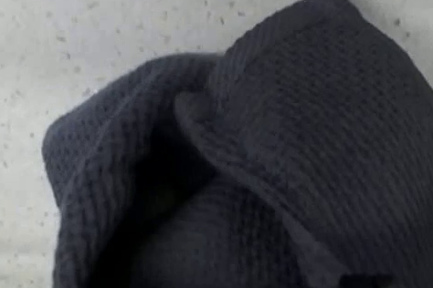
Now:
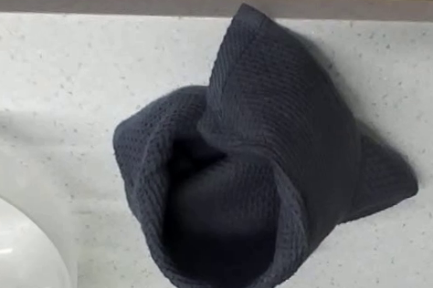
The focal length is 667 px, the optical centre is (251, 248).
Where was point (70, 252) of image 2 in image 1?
out of view
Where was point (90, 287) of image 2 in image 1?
out of view
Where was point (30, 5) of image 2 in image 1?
out of view
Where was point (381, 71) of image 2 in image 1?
out of view
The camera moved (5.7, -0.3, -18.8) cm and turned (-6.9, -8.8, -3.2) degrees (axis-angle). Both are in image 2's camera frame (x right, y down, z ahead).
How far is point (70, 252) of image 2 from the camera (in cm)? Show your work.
Same point in image 1: out of view, so can't triangulate
Estimated depth ≈ 46.1 cm
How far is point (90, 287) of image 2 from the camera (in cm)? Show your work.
Same point in image 1: out of view, so can't triangulate
Estimated depth ≈ 58.2 cm
